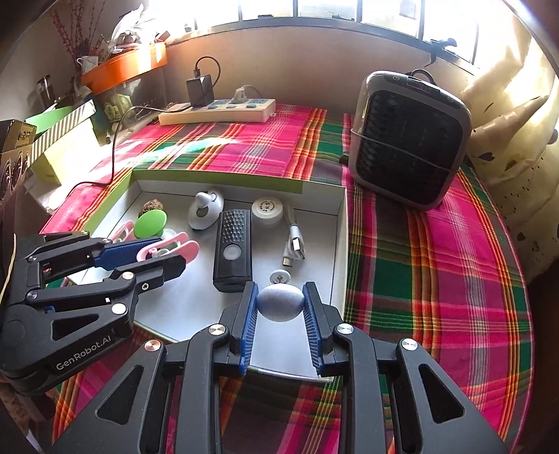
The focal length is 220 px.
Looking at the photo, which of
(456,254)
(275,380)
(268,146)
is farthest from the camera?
(268,146)

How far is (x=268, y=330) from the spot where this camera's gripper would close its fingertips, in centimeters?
3.0

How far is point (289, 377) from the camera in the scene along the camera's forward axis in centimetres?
8.9

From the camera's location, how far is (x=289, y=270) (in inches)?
6.43

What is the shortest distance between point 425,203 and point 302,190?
130 millimetres

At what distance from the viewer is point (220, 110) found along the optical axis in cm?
34.2

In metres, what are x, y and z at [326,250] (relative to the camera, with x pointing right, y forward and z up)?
(0.040, 0.173, -0.013)

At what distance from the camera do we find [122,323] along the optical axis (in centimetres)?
7.0

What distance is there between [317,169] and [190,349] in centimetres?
23.1

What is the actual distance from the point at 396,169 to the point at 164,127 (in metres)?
0.445

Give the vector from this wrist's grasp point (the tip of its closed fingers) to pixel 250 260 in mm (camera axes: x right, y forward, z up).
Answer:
(-20, 18, 19)

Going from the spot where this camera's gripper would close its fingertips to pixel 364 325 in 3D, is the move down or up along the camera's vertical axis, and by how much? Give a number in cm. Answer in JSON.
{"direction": "down", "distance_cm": 2.9}

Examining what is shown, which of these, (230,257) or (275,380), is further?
(230,257)

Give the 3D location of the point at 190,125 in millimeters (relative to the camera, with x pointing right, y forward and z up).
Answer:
(-173, 363, 216)

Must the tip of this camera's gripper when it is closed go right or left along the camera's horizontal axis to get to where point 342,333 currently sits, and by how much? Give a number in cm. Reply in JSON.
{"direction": "right", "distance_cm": 2.4}

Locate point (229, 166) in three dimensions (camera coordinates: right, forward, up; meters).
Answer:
(-0.060, 0.254, 0.085)

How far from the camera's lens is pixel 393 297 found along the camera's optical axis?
0.147m

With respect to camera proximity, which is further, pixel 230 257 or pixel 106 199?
pixel 106 199

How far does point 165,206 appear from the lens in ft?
0.692

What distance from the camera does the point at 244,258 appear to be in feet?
0.476

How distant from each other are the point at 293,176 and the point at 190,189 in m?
0.115

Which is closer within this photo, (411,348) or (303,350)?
(411,348)

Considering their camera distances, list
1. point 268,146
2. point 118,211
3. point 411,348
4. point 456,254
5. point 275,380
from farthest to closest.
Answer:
1. point 268,146
2. point 118,211
3. point 456,254
4. point 275,380
5. point 411,348

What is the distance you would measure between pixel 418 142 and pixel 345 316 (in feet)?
0.529

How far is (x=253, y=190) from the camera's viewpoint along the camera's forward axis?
0.194 m

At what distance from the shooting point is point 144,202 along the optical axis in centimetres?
21.8
